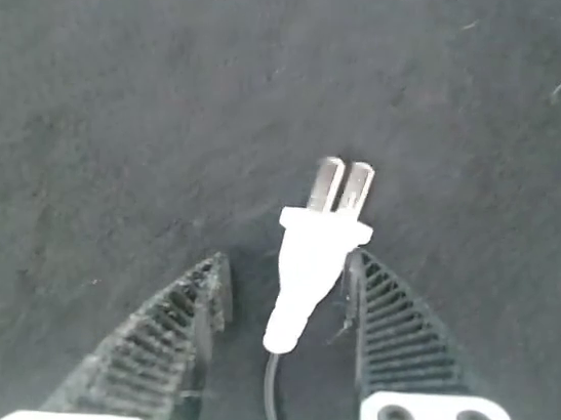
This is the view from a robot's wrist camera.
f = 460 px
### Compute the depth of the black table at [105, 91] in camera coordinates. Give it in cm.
11.9 centimeters

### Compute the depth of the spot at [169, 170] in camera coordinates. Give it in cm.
12.4 centimeters

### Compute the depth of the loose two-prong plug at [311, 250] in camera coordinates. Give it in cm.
13.0 centimeters

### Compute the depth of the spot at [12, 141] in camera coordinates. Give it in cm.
11.9 centimeters

